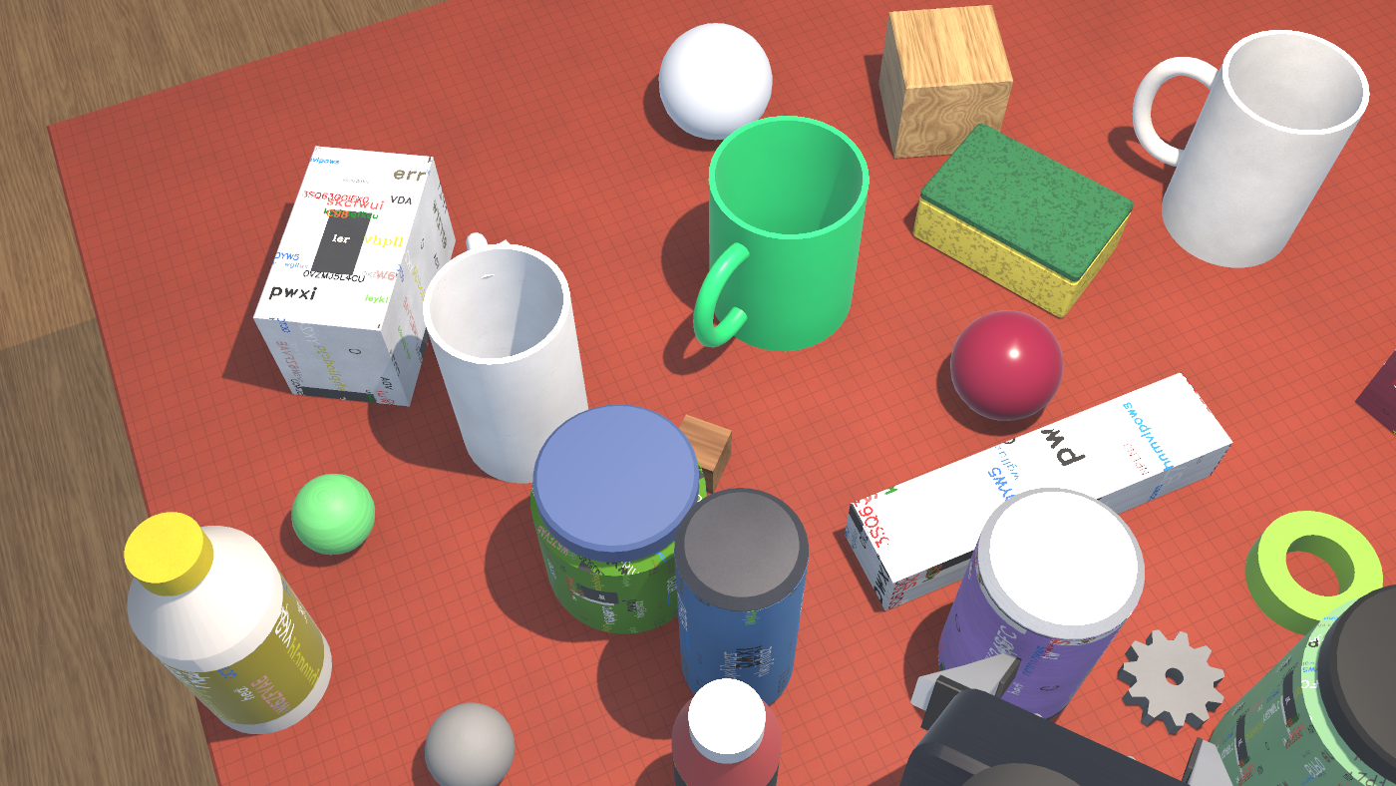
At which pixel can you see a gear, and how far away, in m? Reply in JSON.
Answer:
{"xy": [1167, 695], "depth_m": 0.618}

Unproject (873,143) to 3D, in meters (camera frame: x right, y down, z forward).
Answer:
(0.106, -0.150, 0.808)

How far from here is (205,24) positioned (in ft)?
6.046

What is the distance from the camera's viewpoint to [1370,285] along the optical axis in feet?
2.459

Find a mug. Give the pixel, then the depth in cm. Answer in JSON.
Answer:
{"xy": [778, 269], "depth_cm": 66.9}

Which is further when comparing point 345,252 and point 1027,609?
point 345,252

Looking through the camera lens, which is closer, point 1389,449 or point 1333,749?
point 1333,749

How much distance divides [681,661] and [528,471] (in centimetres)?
12.7

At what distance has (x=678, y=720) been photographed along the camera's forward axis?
1.806ft

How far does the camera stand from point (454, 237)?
76.9 cm

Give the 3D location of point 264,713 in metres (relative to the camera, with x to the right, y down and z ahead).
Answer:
(-0.195, 0.144, 0.604)

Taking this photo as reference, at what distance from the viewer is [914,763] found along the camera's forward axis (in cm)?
44.6

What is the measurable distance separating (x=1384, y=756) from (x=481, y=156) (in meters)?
0.567

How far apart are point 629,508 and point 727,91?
0.948ft

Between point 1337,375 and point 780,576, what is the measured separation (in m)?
0.378

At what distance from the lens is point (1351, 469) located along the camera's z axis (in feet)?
2.264

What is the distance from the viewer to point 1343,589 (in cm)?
64.8

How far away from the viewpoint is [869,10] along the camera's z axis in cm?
86.6

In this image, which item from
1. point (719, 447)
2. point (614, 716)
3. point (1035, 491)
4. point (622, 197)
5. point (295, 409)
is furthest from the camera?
point (622, 197)
